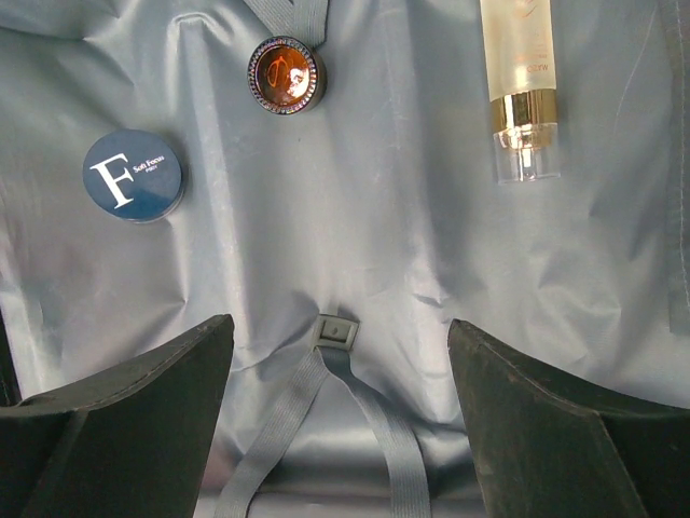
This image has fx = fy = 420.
Query: Horizontally speaking, is the blue round tin near <133, 175> right of the tool tip?
Result: no
Query: Give me the fingertip distance to the amber-topped jar near <285, 75>. Report lengths in centimeters. Digits only.
Result: 18.0
Query: Give the along-axis distance from the fingertip plane to the gold collar near <525, 109>. Report lengths in centimeters. Digits only.
Result: 13.7
Query: how far in front of the tool tip is the grey strap buckle near <341, 330>, along the approach
Report lengths in centimeters. Digits only.
Result: 7.2
Query: Along the tool's pointing axis, how far past the tip is the blue round tin near <133, 175> (centimeters)? Digits only.
Result: 14.7
Query: Exercise: find the lateral displacement from the fingertips to the gold collar near <525, 109>. Report lengths in centimeters. Digits only. Count right as positive.
Result: +10.4
